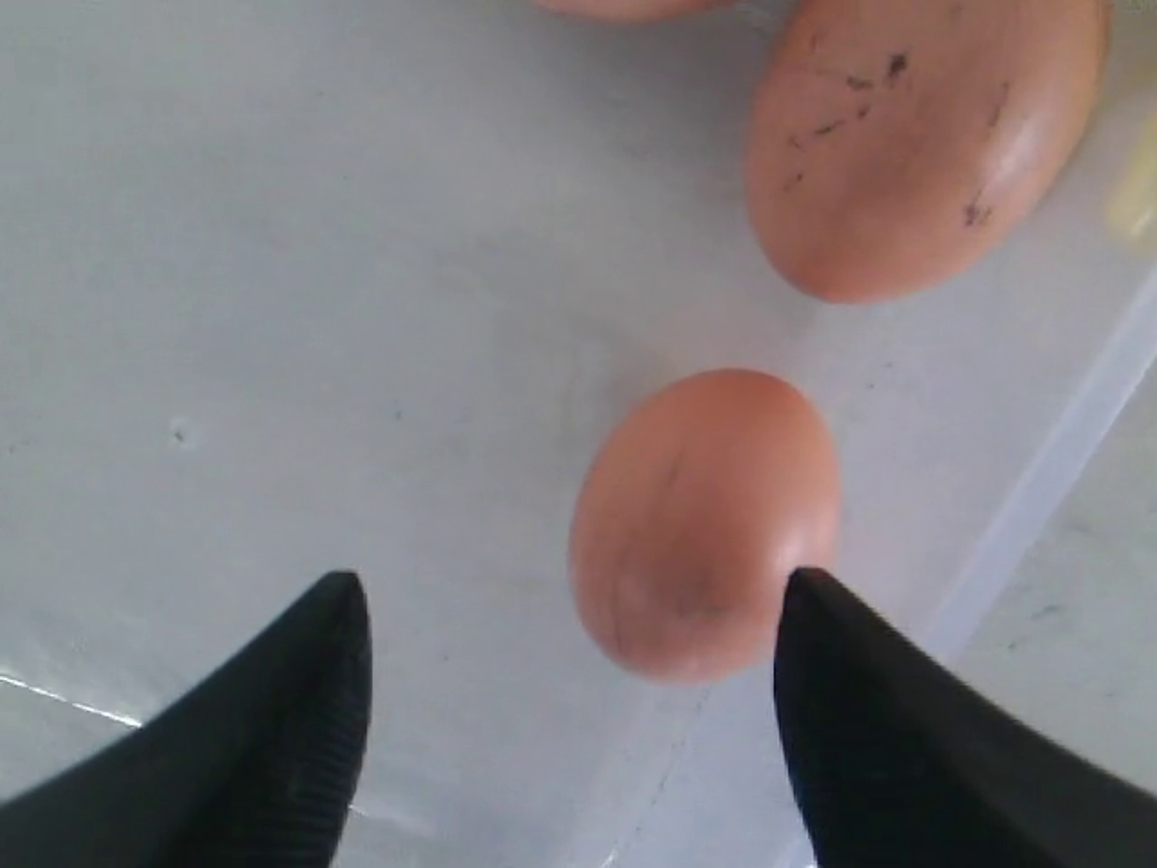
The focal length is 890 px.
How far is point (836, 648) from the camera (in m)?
0.10
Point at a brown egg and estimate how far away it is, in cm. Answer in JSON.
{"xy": [709, 498], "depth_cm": 13.1}
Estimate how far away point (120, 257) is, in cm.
18.1
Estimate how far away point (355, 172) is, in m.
0.17
